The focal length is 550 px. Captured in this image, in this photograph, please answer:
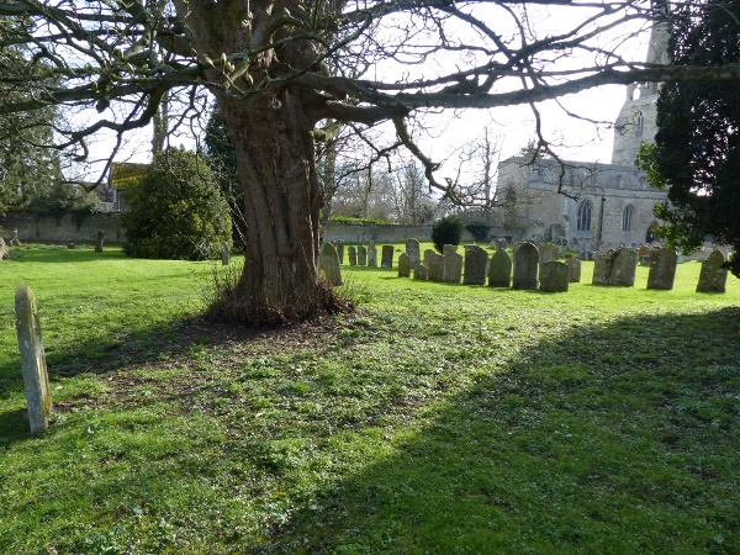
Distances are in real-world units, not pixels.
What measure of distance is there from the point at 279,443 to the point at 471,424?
1706 mm

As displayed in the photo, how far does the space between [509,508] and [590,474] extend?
86 centimetres

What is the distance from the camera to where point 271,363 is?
21.4 ft

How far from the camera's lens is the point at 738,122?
26.5 ft

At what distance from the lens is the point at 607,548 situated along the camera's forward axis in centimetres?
321

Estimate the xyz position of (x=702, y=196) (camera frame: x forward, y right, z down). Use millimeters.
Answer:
(9383, 5620, -1366)

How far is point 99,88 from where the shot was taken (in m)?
5.19

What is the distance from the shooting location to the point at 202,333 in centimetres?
801

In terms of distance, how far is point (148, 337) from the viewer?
7.96m

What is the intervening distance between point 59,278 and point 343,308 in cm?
984

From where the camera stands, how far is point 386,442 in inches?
179

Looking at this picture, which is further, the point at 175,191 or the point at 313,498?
the point at 175,191

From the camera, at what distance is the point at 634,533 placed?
11.0 feet

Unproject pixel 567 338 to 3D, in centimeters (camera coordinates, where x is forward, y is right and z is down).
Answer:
(781, 279, 86)

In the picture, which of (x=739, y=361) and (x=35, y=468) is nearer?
(x=35, y=468)

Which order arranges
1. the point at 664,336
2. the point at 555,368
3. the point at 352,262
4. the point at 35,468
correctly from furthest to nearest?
the point at 352,262 > the point at 664,336 > the point at 555,368 > the point at 35,468

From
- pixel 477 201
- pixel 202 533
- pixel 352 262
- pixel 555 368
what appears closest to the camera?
pixel 202 533

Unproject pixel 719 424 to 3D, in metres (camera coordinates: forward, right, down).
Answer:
(4.87, 3.07, 1.29)

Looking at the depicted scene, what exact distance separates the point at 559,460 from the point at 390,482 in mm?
1367

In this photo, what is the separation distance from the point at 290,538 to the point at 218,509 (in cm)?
56

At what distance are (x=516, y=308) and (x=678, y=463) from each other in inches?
230

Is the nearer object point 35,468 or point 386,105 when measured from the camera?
point 35,468

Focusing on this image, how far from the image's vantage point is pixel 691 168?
29.7 feet
